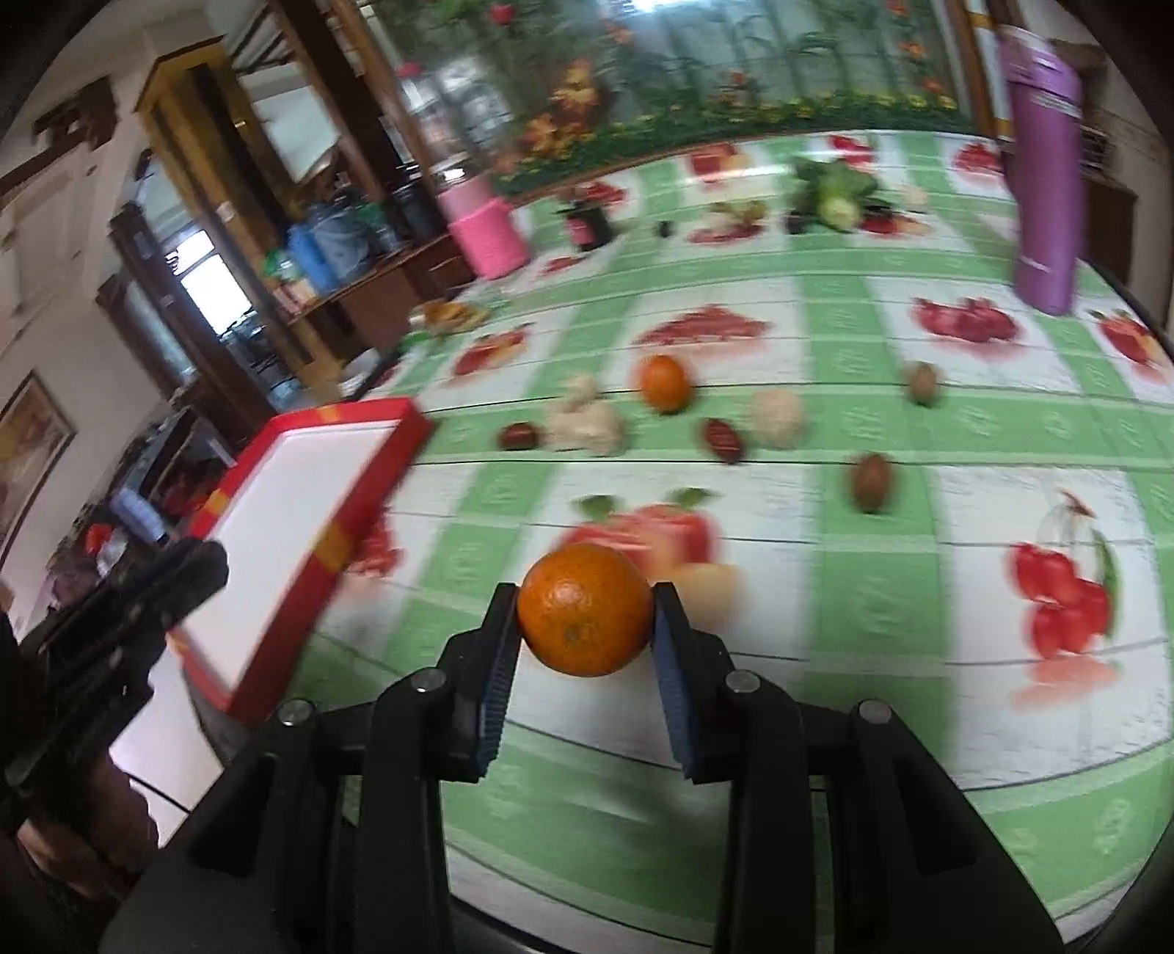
In this image, is the orange at (585, 601) narrower than 0.05 metres?
Yes.
What's the depth to the red-rimmed white tray, in meters? Leave out the unit.
0.349
Distance between the orange at (585, 601) and the red-rimmed white tray at (312, 481) please
(Unit: meters) Leave out the unit.
0.345
